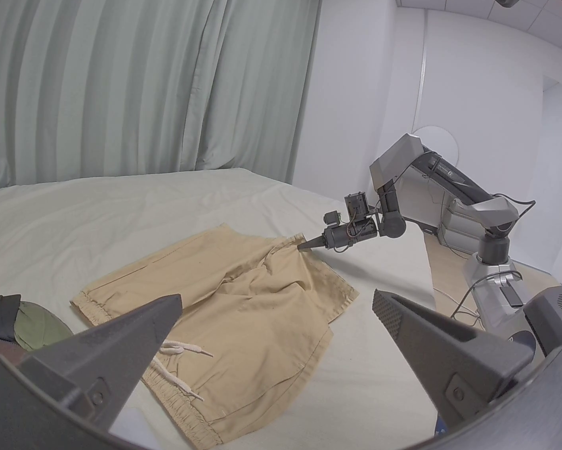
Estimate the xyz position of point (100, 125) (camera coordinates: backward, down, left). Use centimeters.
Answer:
(-74.7, -47.5, 92.6)

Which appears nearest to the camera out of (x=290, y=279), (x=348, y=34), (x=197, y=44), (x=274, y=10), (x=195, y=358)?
(x=195, y=358)

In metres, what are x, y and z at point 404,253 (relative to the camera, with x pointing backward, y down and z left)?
(-0.725, 0.121, -0.471)

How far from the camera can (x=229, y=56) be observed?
44.84 inches

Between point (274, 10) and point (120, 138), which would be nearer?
point (120, 138)

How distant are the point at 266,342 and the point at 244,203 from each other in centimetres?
68.7

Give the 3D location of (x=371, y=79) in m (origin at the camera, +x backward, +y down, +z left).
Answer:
(-1.719, -1.491, -0.981)

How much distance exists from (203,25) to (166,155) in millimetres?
904

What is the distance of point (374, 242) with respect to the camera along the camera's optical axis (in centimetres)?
76.8

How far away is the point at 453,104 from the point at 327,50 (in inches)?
66.80

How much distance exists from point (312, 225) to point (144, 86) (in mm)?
1143

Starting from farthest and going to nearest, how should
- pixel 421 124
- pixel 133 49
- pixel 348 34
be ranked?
1. pixel 421 124
2. pixel 348 34
3. pixel 133 49

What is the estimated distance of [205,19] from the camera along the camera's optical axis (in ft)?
2.809

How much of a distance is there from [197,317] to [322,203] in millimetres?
960

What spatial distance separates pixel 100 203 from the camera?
0.599m

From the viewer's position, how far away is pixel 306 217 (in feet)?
2.970

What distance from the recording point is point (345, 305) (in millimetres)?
438

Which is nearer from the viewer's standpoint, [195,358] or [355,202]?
[195,358]

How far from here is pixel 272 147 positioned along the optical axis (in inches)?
78.90

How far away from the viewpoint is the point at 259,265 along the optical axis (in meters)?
0.465

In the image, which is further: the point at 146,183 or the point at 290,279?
the point at 146,183

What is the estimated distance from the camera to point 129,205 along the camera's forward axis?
2.128ft

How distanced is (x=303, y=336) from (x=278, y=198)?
0.827m
